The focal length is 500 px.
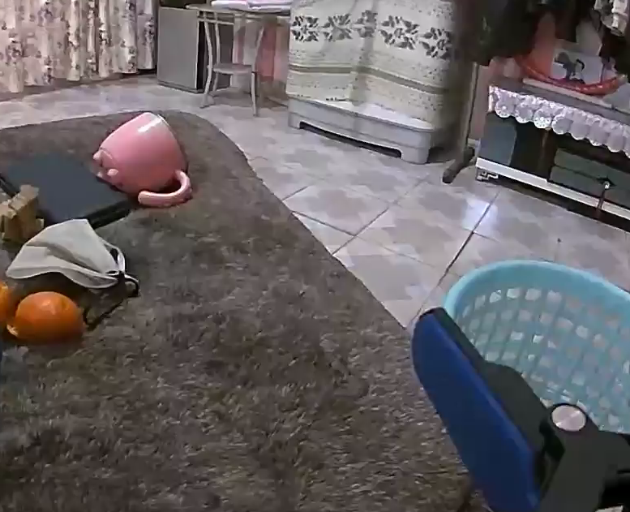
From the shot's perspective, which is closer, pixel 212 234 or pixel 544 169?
pixel 212 234

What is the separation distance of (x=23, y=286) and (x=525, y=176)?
6.594 feet

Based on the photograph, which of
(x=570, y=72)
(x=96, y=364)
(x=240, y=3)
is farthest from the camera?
(x=240, y=3)

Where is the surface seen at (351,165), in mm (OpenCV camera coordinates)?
(155, -369, 2042)

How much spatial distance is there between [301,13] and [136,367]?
7.089 ft

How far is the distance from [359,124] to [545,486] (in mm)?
2207

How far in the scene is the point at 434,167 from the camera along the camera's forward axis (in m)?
2.143

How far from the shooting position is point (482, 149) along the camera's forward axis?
2.056 m

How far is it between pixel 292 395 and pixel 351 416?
1.51 inches

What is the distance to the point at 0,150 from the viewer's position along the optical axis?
494 millimetres

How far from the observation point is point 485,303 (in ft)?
1.473

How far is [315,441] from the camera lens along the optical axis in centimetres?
27.0

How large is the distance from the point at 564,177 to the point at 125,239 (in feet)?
6.348

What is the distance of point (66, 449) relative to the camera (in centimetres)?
22.7

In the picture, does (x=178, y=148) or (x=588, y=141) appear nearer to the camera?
(x=178, y=148)

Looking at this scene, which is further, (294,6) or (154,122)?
(294,6)

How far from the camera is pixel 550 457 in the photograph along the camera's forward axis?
0.237 ft

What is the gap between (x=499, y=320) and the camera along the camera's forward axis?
472 millimetres

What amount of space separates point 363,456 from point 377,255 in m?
1.210

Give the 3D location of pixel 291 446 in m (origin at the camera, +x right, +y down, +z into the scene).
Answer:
(-0.009, 0.107, 0.266)

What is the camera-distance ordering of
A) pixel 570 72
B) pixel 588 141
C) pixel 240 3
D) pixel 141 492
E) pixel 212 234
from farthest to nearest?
pixel 240 3 → pixel 570 72 → pixel 588 141 → pixel 212 234 → pixel 141 492

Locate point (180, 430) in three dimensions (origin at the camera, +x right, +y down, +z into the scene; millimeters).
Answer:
(-69, 99, 259)

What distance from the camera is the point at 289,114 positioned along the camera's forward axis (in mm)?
2407
